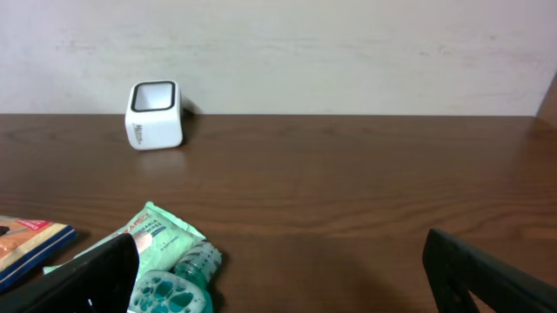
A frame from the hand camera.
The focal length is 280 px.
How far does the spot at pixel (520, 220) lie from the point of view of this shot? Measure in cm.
~34.0 cm
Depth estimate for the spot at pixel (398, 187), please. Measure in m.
~0.397 m
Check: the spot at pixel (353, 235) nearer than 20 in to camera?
yes
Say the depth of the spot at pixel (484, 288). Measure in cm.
~6.9 cm
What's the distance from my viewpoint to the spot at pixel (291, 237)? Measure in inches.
~12.5 in
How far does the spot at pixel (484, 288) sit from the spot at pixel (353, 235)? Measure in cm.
~26.1 cm
